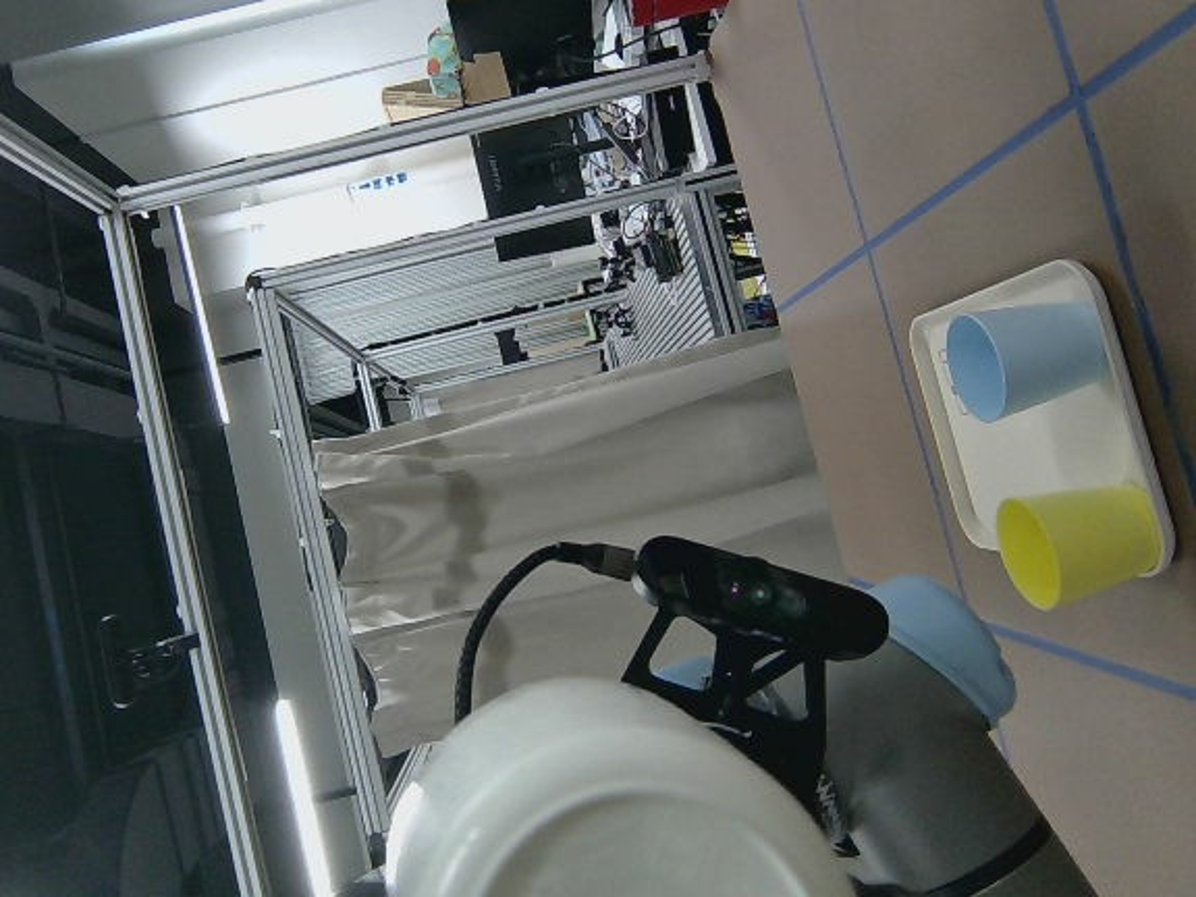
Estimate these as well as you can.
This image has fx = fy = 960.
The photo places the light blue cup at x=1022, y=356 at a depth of twenty-five inches.
